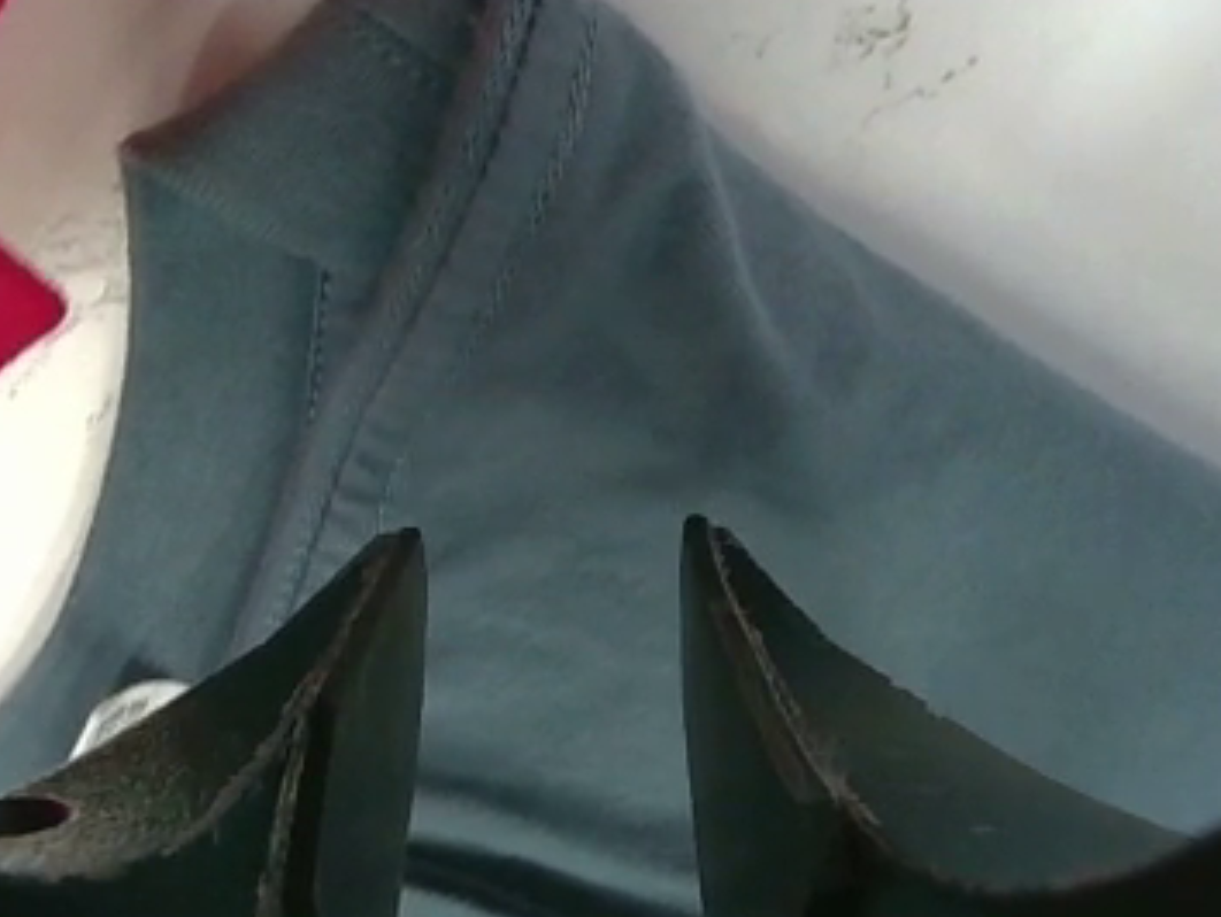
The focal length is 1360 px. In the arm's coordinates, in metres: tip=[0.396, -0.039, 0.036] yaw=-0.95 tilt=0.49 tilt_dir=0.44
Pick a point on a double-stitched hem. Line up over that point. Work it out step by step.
Double-stitched hem: at (536, 81)
Spot straight below the gripper: (537, 515)
Error right in the picture ≈ 0.000 m
Error up in the picture ≈ 0.053 m
Picture right, in the arm's axes = (cos(yaw), sin(yaw)) = (cos(-0.95), sin(-0.95)) = (0.582, -0.813)
Picture up, in the arm's axes = (-sin(yaw), cos(yaw)) = (0.813, 0.582)
Move = error right × picture right + error up × picture up = 0.000 × (0.582, -0.813) + 0.053 × (0.813, 0.582) = (0.043, 0.031) m
Target = tip + move = (0.396, -0.039) + (0.043, 0.031) = (0.439, -0.008) m
Distance to move = √(0.043² + 0.031²) = 0.053 m
Lined up before the move (within 0.02 m)? 0.053 ≥ 0.02, so no
